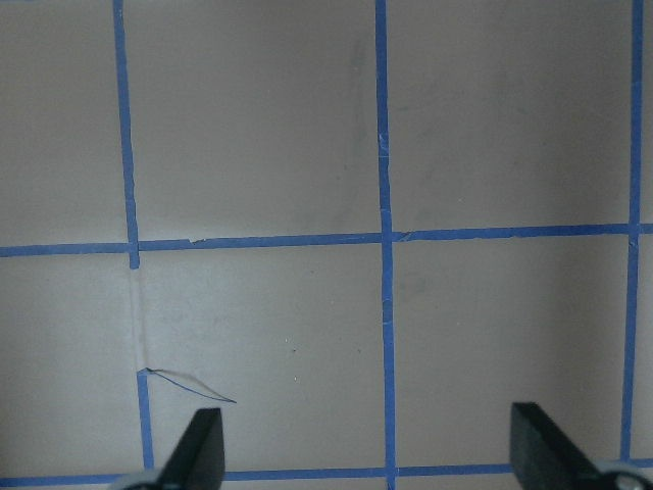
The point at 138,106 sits forty-five centimetres from the camera.
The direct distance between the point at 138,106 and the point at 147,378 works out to twenty-seven centimetres.
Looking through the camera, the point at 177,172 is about forty-five centimetres away.
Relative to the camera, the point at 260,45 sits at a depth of forty-four centimetres.
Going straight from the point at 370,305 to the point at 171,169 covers twenty-three centimetres.
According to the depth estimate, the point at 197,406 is forty-eight centimetres from the camera.
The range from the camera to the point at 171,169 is forty-five centimetres.
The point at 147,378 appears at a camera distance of forty-eight centimetres.
